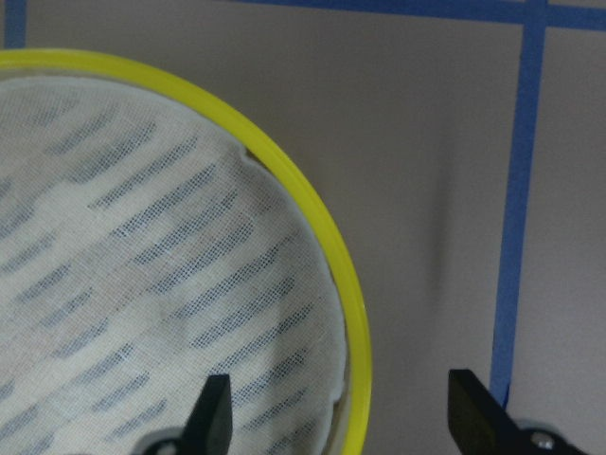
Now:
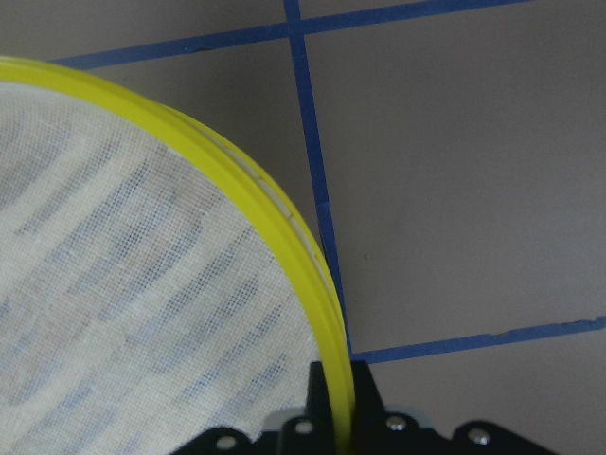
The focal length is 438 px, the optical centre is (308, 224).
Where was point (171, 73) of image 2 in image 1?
out of view
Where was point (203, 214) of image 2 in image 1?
moved
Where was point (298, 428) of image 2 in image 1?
on the gripper
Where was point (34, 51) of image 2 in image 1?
out of view
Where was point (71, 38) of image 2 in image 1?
out of view
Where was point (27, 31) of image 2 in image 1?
out of view
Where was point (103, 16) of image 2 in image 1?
out of view
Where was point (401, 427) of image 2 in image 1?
on the gripper
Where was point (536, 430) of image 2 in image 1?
out of view
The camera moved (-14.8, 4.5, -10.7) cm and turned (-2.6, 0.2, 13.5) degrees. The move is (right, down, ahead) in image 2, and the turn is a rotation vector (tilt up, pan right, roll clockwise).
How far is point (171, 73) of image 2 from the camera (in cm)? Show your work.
Match in image 1: out of view, so can't triangulate
Depth ~ 30.1 cm
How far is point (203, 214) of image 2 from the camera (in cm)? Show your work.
Match in image 1: it moved, so can't triangulate
Depth ~ 16.5 cm
